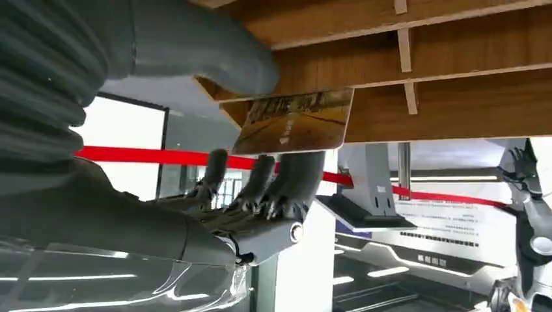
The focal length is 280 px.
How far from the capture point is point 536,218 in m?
1.299

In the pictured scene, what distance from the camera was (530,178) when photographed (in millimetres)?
1326

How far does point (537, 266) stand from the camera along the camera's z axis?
4.330 feet

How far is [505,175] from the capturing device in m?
1.452

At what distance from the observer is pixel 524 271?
137.5cm
